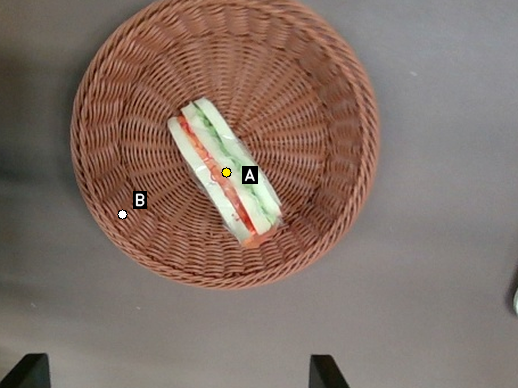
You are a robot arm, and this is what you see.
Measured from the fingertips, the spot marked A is 25 cm away.
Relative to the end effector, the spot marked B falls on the left.
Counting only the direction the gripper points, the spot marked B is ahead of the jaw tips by 32 cm.
